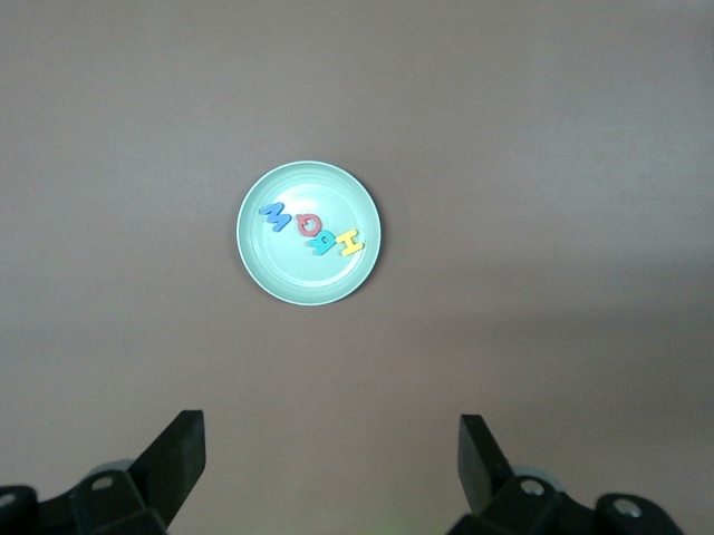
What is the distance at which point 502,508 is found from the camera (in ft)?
0.317

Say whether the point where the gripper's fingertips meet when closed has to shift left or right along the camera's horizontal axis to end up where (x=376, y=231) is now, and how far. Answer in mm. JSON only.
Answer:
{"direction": "right", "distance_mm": 32}

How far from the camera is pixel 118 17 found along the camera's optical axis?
585mm

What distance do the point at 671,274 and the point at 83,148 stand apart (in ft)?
2.833

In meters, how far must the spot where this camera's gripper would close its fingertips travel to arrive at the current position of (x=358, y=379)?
0.495

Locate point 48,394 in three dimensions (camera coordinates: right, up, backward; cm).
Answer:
(-47.9, -18.7, -65.8)

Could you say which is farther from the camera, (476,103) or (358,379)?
(358,379)

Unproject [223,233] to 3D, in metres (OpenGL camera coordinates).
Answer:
(-0.197, 0.056, -0.623)

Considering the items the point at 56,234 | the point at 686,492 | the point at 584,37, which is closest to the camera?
the point at 584,37

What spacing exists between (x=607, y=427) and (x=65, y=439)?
838mm

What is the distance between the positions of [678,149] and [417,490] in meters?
0.628

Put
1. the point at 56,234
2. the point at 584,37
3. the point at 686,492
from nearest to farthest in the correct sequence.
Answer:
the point at 584,37 < the point at 56,234 < the point at 686,492

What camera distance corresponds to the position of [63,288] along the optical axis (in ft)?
2.086

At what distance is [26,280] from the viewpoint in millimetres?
635

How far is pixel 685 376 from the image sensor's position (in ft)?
2.110

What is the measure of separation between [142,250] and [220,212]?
0.425 feet

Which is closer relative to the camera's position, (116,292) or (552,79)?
(552,79)

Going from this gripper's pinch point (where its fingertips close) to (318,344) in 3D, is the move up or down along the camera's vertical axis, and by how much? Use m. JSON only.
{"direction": "down", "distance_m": 0.046}

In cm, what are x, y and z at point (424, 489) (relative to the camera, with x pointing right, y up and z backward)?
(10.0, -34.0, -67.2)

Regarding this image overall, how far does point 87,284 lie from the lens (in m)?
0.635

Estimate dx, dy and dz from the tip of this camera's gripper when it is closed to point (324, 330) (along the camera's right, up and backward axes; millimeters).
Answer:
(-43, -24, -476)

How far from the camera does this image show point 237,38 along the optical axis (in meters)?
0.586

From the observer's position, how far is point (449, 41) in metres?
0.582

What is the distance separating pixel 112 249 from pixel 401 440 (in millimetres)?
517

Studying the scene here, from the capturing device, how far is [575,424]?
0.654 m

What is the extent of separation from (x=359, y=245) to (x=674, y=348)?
19.40 inches

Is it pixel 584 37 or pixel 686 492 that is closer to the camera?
pixel 584 37
